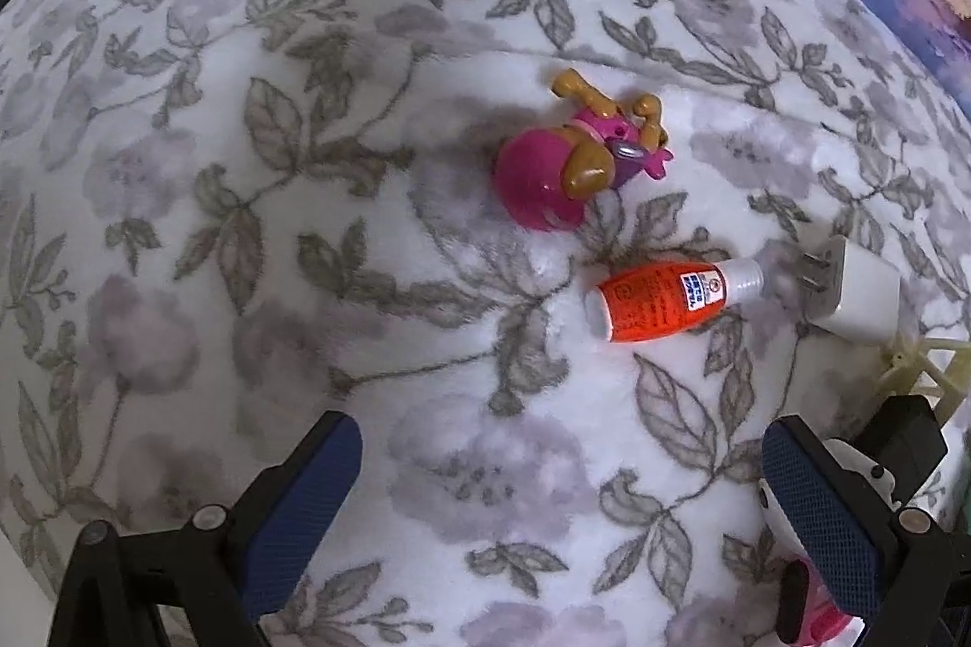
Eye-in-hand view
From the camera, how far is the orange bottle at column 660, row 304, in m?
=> 0.17 m
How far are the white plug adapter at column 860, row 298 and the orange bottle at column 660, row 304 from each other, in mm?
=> 100 mm
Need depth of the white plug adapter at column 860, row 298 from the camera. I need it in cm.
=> 19 cm
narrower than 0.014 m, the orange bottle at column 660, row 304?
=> No
